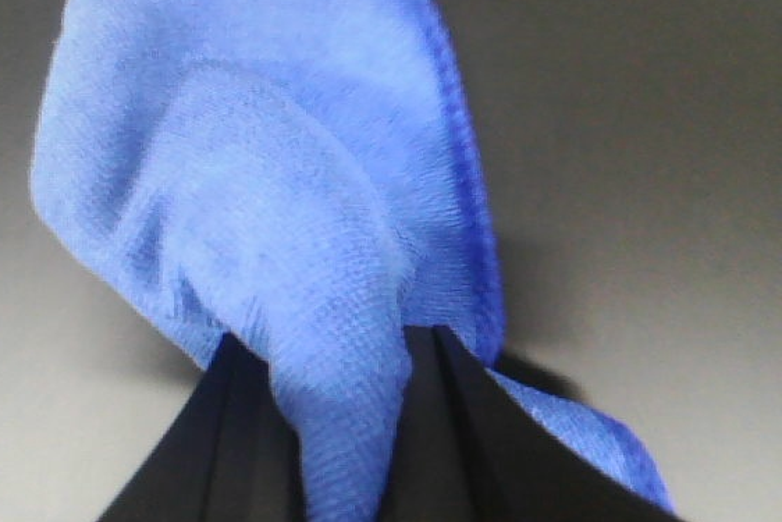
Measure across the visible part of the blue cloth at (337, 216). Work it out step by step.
Real span ~ 8.3 cm
Opposite edges: (101, 277), (482, 180)
Span in the image = sqrt((482 - 101)**2 + (277 - 180)**2) = 393 px
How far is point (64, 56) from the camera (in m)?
0.132
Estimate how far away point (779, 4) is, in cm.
17.0
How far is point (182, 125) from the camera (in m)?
0.123
